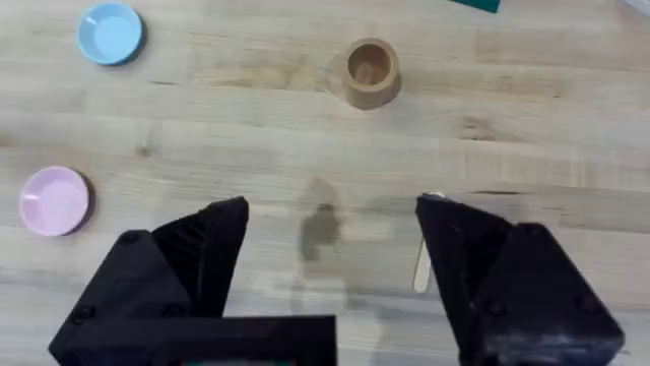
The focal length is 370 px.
Wider than 4.1 cm? I mean the pink plate. -> yes
Tell me how far it is between the pink plate at x=54, y=199 and the container at x=368, y=71. -> 38.7 cm
Please tell me the depth of the container as seen from the camera. -> 42.1 cm
